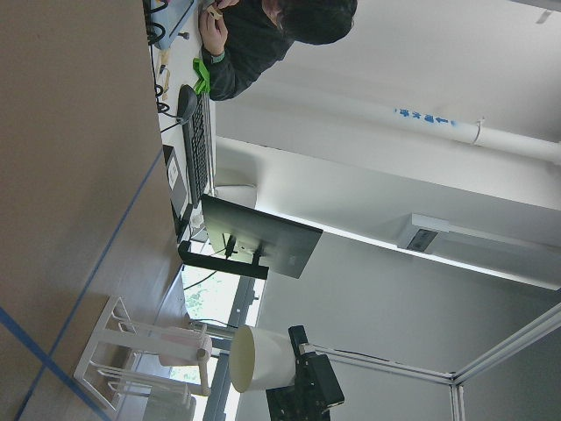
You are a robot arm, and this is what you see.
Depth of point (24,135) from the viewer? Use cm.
37.4 centimeters
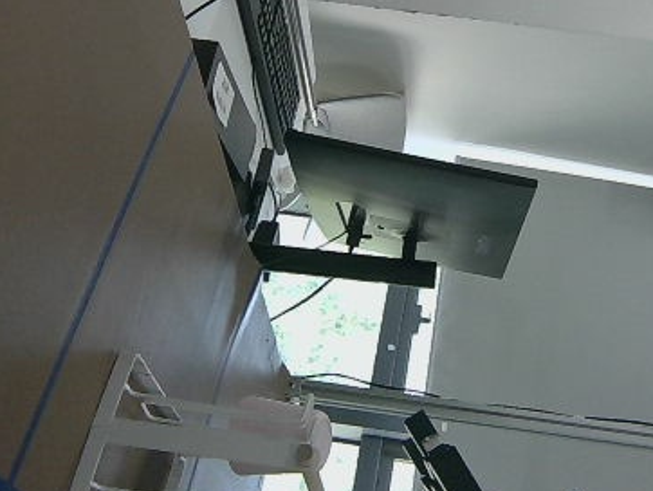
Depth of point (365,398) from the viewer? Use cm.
135.3 centimeters
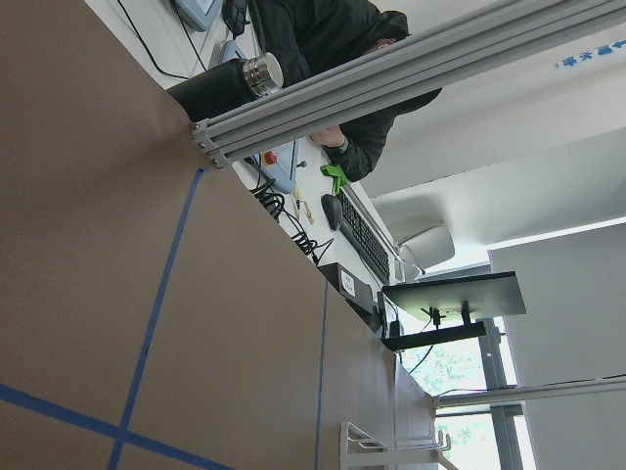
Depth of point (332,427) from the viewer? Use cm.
79.9 centimeters
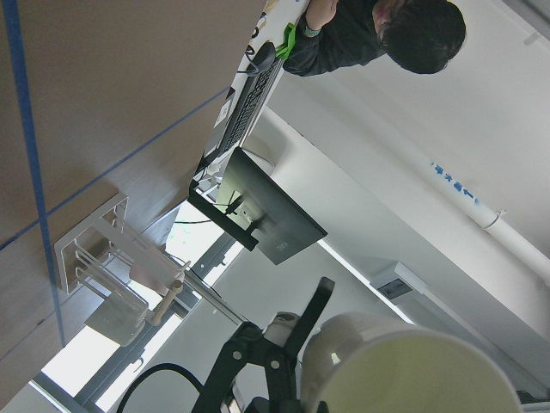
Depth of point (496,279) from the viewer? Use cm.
240.9 centimeters
